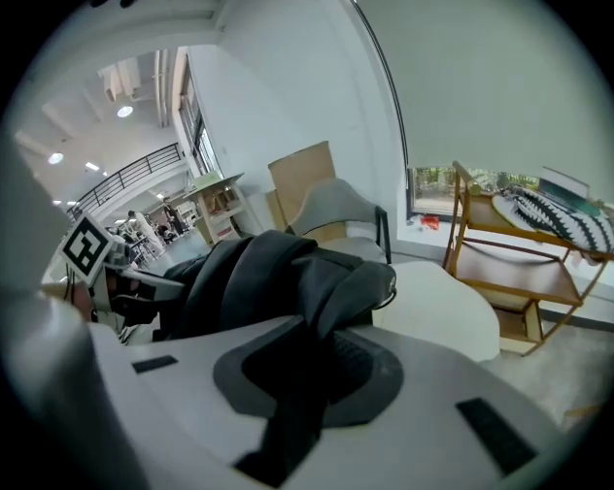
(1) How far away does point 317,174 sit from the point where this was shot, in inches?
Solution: It's 35.5 in away.
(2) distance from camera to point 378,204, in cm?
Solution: It's 74.0 cm away.
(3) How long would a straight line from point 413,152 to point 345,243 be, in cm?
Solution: That's roughly 64.8 cm.
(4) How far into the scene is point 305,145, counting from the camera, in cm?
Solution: Somewhere near 85.1 cm.
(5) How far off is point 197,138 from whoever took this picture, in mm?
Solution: Estimated at 2769 mm.
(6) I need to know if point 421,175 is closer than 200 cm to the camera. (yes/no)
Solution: Yes.
